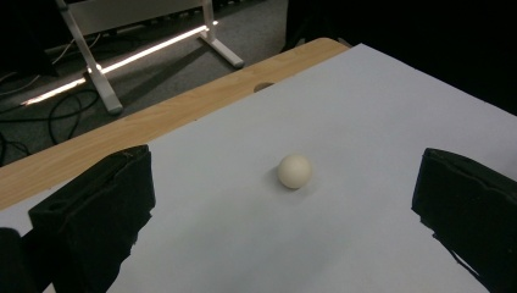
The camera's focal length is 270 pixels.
The white ball is approximately 39 mm in width.
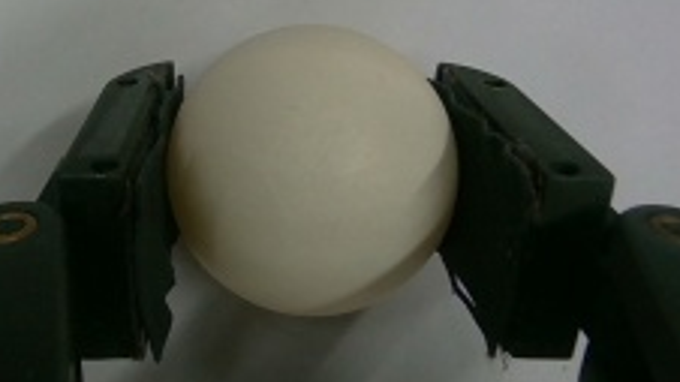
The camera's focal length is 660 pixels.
The ball is approximately 33 mm in width.
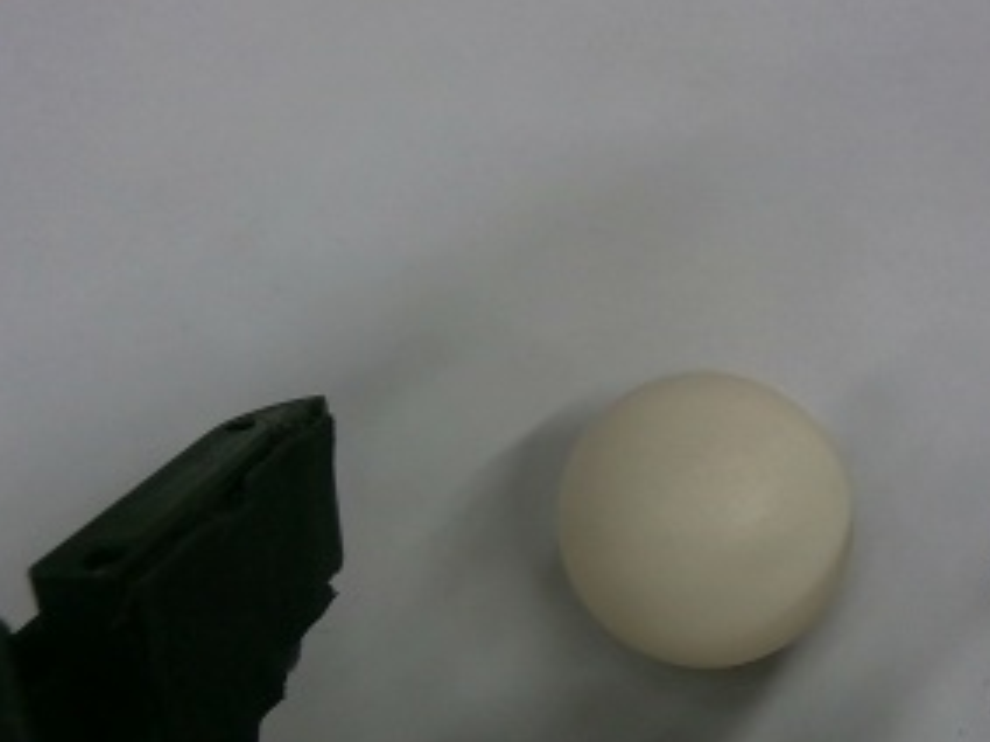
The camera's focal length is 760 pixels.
The smooth cream-white ball is approximately 37 mm in width.
